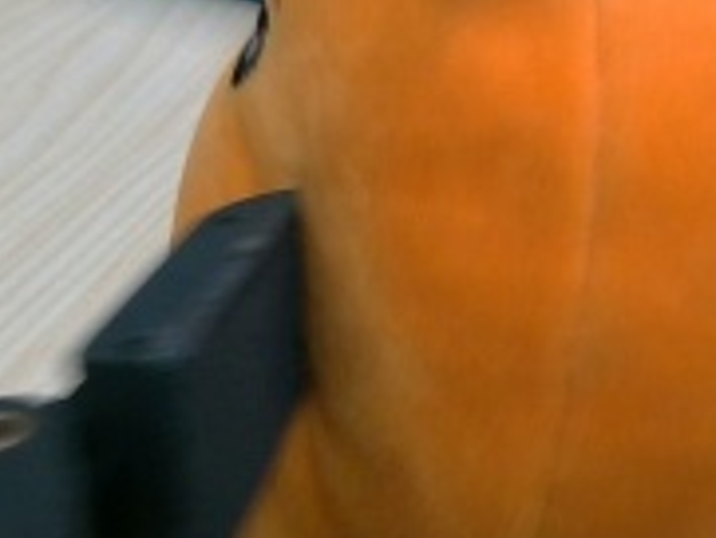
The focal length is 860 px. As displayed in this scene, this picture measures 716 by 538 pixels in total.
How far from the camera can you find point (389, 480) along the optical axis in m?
0.079

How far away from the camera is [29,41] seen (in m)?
0.319

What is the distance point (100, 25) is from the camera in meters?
0.325

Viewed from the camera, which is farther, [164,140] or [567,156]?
[164,140]

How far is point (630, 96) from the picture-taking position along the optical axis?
0.067 metres

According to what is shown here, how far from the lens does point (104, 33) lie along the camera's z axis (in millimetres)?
320

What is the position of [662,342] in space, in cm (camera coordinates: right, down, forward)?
(2.5, 0.6, 6.9)

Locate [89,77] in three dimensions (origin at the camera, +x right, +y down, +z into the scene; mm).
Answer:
(-87, -64, 300)

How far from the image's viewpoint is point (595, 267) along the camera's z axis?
69mm

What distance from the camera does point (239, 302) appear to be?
0.243 feet

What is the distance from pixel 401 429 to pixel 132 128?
0.220 meters

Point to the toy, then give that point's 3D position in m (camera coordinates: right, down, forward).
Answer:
(567,267), at (0.017, 0.000, 0.069)

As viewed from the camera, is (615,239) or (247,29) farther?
(247,29)

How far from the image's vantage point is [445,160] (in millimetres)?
74

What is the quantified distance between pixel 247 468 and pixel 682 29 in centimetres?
5.2

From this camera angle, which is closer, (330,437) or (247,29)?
(330,437)

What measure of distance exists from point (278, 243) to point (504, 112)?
0.025 m
